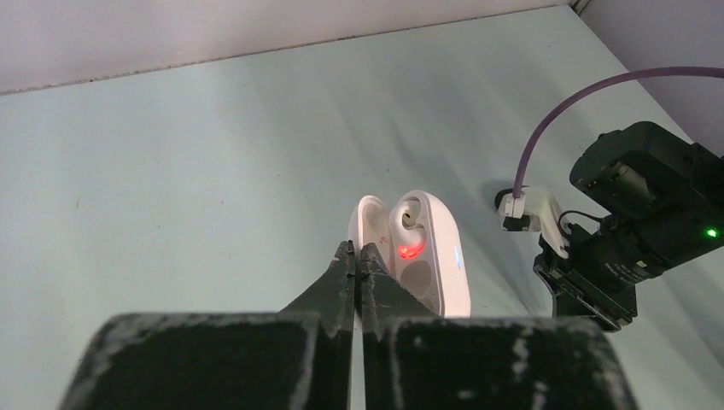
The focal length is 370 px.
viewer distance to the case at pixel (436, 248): 5.7 inches.
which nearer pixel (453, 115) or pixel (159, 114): Pixel (159, 114).
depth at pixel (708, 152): 11.1 inches.
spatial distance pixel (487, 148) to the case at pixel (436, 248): 17.8 inches.
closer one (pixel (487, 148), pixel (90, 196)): Pixel (90, 196).
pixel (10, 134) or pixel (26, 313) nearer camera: Pixel (26, 313).
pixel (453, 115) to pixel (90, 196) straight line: 19.4 inches.
